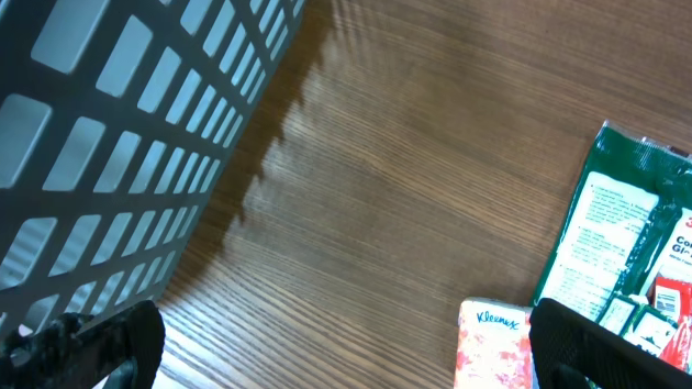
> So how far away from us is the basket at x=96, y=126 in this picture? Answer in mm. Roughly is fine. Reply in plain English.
The scene depth at the basket at x=96, y=126 is 136 millimeters.
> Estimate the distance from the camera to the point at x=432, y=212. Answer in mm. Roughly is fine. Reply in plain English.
The point at x=432, y=212 has a depth from the camera of 298 millimeters.
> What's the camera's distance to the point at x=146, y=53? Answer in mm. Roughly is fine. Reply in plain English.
The point at x=146, y=53 has a depth from the camera of 141 millimeters.
